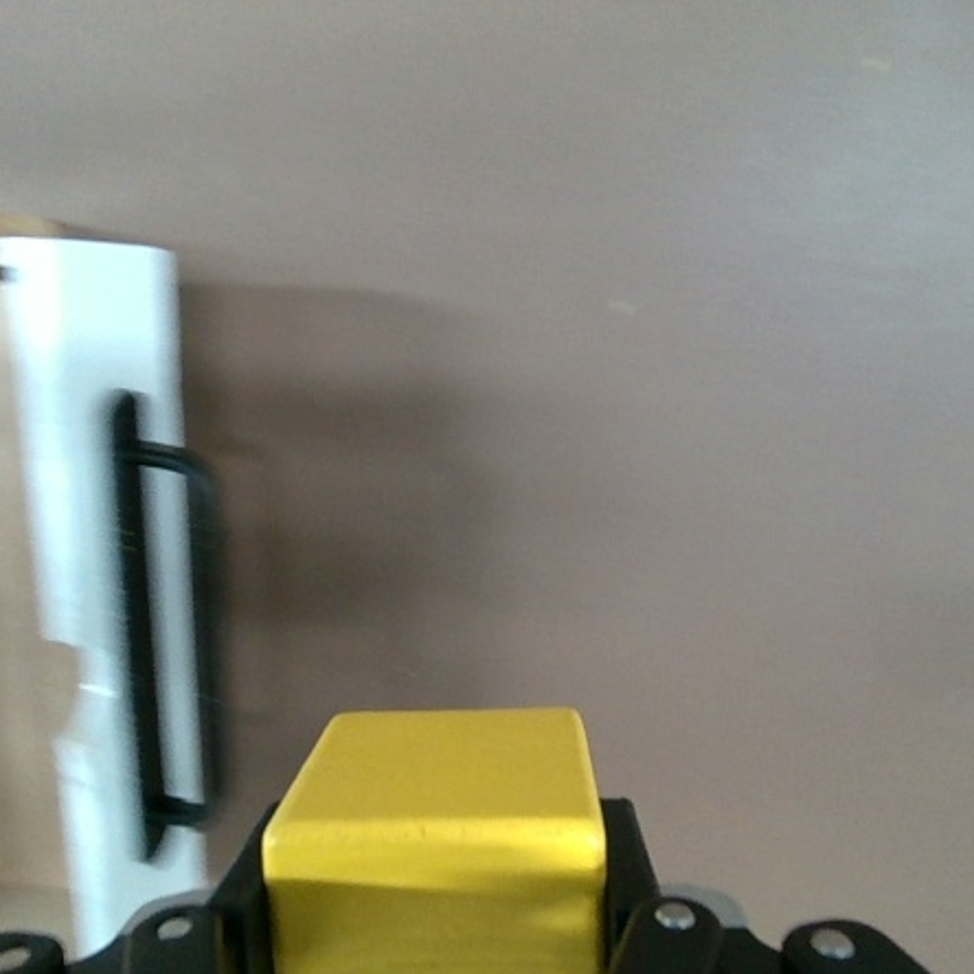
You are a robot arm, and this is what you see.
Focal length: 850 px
To move the view from the yellow block seen at (435,850) over to the black metal handle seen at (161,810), should the camera pan right or left?
=> left
Which side of the black metal handle would I tap, right or left as seen in the image, to move it farther from the yellow block seen at (435,850)?
=> right
Switching sharp focus from the yellow block seen at (435,850) to the black metal handle, should the focus distance move farther or nearer?
=> farther
